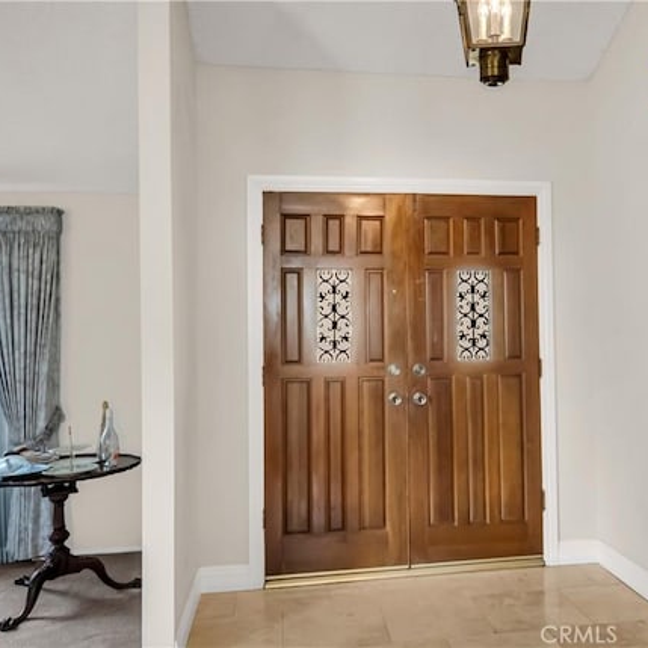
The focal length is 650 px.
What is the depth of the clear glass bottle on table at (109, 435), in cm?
316.8
